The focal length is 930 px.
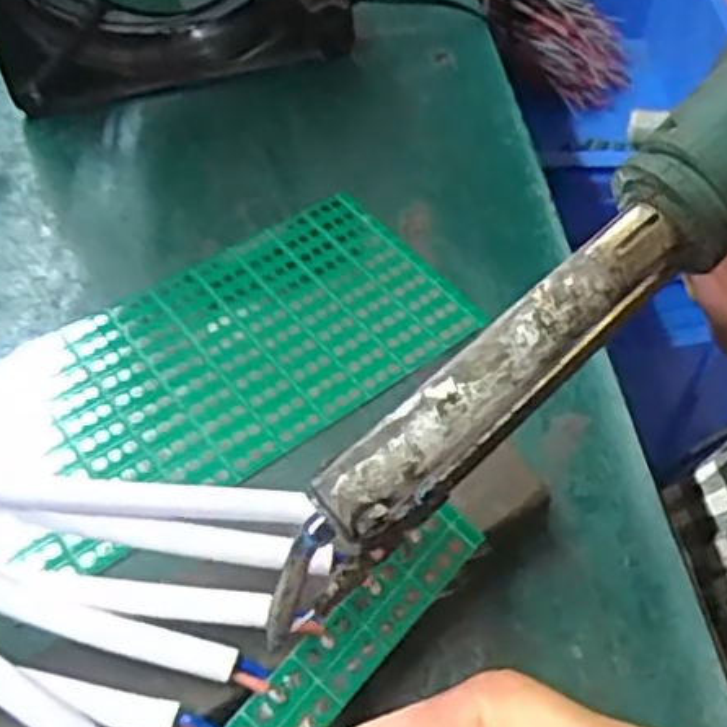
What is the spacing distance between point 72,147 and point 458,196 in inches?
5.11

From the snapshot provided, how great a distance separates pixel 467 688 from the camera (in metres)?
0.169

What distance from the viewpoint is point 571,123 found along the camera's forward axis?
1.131 metres

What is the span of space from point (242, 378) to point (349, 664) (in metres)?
0.087

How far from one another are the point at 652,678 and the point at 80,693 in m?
0.112

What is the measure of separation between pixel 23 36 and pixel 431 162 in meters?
0.138

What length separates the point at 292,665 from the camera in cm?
18.3

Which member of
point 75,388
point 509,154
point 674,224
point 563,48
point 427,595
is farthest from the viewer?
point 563,48

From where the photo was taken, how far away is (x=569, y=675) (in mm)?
198

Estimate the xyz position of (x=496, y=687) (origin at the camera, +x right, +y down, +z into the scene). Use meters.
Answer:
(0.024, 0.056, 0.168)

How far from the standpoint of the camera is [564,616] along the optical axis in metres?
0.206

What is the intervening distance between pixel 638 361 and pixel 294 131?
68.8cm

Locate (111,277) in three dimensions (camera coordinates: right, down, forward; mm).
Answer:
(-71, -25, 272)

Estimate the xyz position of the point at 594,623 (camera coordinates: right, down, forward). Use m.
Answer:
(0.050, 0.056, 0.204)

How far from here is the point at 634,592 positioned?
0.680 feet

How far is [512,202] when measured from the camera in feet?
0.942

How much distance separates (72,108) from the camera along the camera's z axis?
322 mm

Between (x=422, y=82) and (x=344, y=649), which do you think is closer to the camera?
(x=344, y=649)

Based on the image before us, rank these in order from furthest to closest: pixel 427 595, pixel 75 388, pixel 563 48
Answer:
pixel 563 48, pixel 75 388, pixel 427 595

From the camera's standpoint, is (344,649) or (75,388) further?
(75,388)

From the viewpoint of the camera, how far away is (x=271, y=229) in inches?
11.06

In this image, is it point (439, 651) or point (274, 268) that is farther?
point (274, 268)

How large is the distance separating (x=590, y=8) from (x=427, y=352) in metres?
1.015
